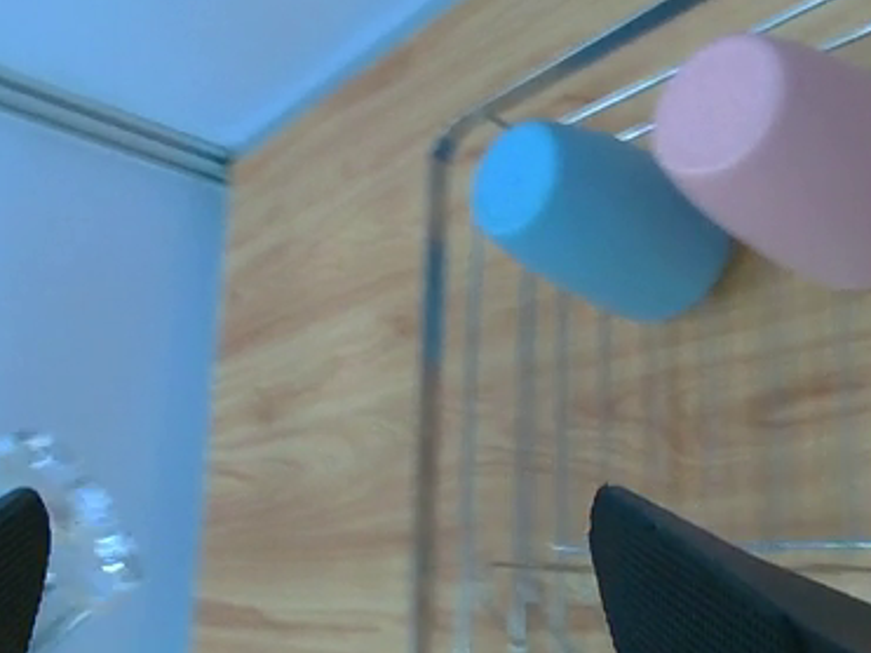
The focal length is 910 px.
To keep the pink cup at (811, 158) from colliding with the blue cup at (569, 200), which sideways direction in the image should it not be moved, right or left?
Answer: left
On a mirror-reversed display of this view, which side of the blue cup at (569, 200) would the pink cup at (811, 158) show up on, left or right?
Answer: left
